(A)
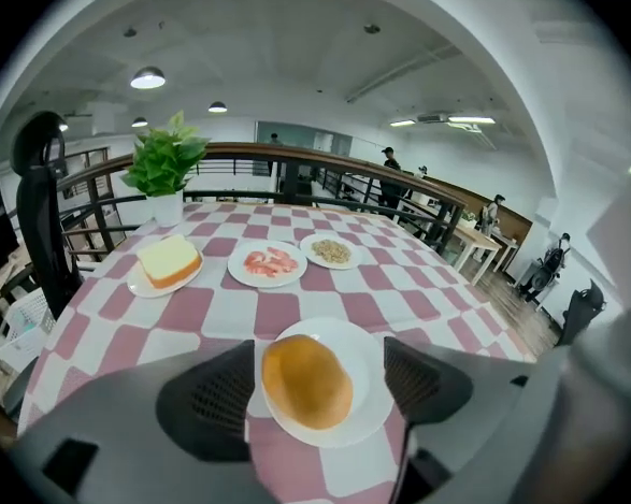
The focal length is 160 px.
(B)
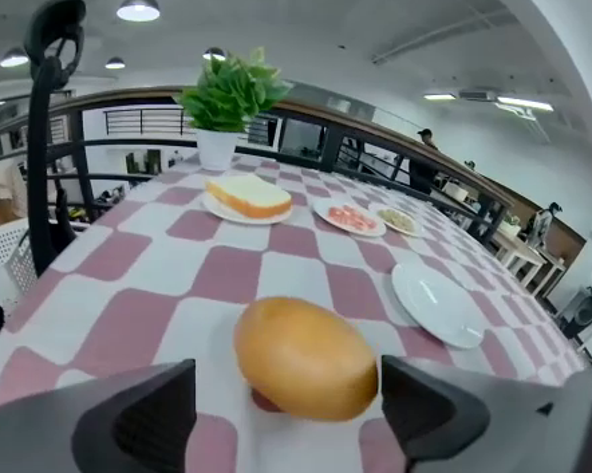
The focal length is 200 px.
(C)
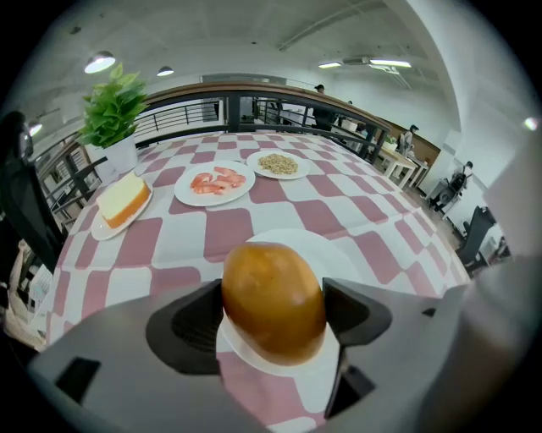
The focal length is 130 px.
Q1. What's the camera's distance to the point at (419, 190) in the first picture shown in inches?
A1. 34.8 inches

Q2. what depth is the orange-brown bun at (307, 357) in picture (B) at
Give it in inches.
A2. 2.8 inches

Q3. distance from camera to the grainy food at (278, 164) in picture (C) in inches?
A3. 11.3 inches

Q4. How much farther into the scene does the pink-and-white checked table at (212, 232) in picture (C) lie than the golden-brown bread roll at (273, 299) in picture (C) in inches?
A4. 3.6 inches

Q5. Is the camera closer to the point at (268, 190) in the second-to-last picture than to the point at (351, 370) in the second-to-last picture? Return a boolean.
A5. False

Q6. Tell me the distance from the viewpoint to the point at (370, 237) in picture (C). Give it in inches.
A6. 7.2 inches

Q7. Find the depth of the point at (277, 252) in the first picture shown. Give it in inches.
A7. 13.8 inches

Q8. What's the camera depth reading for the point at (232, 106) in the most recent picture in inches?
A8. 20.2 inches

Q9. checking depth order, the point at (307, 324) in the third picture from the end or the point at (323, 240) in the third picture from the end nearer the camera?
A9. The point at (307, 324) in the third picture from the end

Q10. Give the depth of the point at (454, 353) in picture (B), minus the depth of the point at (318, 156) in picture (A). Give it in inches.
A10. -21.0 inches

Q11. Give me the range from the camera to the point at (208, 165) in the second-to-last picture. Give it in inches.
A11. 19.4 inches

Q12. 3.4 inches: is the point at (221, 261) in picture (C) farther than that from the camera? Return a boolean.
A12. True

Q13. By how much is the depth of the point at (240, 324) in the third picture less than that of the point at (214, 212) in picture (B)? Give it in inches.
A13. 8.8 inches

